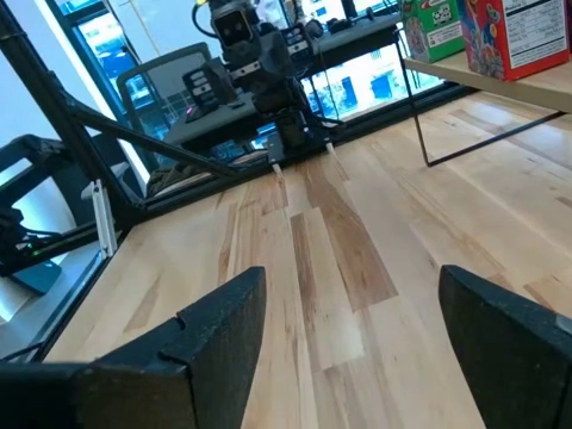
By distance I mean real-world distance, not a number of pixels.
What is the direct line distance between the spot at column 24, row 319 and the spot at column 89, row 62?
219.7 cm.
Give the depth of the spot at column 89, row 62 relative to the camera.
356.3 cm.
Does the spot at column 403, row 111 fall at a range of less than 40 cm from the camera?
No.
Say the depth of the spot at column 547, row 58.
23.7 cm.
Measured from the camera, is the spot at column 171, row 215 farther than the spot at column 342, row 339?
Yes.
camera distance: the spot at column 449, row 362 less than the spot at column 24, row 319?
Yes.
